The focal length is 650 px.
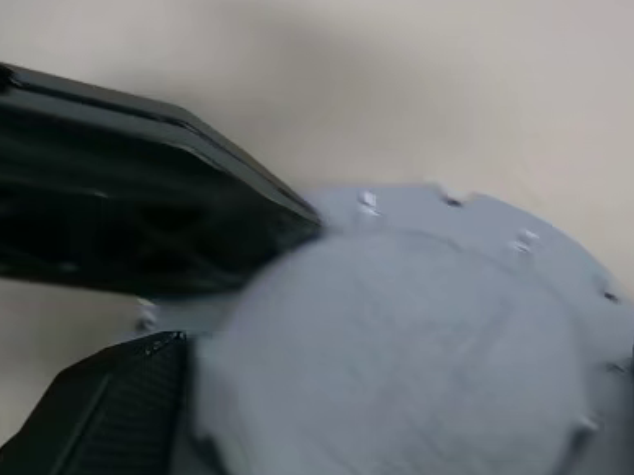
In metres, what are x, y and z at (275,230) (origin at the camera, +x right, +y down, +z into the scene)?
(-0.007, -0.001, 0.109)

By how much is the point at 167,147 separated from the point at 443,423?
5.5 centimetres

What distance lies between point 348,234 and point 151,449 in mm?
47

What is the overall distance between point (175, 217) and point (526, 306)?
0.179 feet

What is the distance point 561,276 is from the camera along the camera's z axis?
0.107 m

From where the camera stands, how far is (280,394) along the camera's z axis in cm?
8.9

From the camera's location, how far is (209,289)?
0.111 metres

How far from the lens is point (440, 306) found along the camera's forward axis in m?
0.096

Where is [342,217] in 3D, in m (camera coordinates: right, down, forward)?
(0.005, -0.003, 0.114)

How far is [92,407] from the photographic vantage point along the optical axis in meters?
0.068

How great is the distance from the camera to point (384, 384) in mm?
89

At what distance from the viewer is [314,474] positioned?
81 mm

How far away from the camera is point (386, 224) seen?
11.3cm

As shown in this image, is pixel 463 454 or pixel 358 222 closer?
pixel 463 454

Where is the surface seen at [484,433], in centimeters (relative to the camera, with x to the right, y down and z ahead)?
(2.2, 2.6, 8.4)

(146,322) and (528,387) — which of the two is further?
(146,322)

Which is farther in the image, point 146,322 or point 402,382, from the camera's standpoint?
point 146,322

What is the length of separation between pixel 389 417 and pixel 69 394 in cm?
4.1

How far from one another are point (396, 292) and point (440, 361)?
0.013 metres

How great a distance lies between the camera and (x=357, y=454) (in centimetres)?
8.3

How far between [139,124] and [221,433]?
0.046 m
